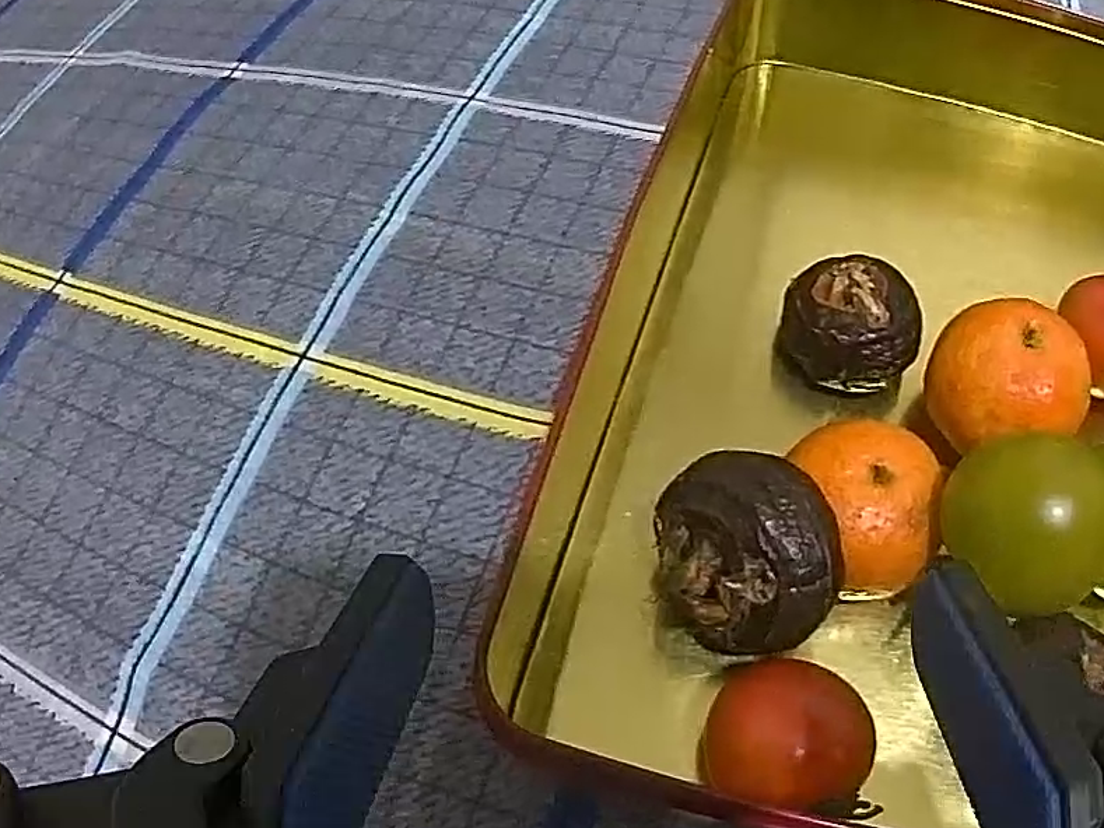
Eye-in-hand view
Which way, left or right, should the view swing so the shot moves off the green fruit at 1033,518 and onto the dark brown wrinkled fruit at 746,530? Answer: Left
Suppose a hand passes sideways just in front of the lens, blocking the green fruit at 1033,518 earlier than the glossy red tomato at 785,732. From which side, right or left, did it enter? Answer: Right
